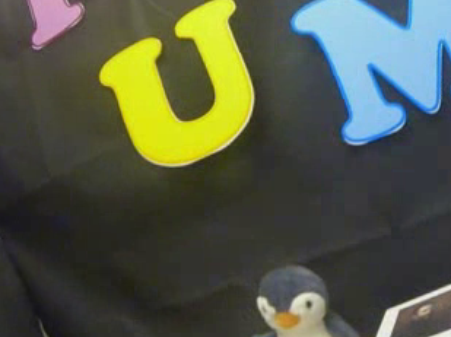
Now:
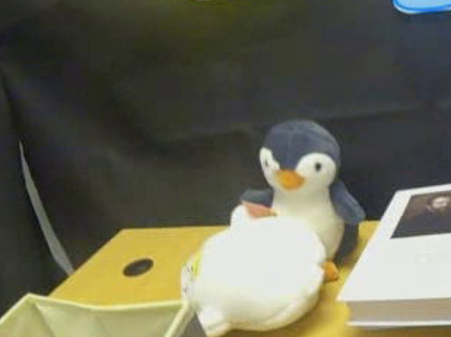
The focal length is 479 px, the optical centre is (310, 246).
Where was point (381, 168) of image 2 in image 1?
[368, 297]
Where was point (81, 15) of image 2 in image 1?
[72, 191]
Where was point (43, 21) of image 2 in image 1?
[38, 198]
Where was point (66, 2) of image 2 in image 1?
[56, 179]
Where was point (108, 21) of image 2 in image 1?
[98, 194]
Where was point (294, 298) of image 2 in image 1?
out of view
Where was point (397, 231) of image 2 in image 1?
out of view
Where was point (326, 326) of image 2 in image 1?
out of view
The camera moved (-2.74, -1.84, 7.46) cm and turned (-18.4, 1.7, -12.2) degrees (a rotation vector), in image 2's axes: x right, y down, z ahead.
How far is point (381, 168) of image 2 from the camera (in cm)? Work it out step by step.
Same point in image 1: (368, 297)
Lens distortion: too large to triangulate
Depth by eye ≈ 82.4 cm
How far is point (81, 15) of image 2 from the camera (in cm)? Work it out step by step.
Same point in image 1: (72, 191)
Lens distortion: too large to triangulate
Depth by eye ≈ 77.5 cm
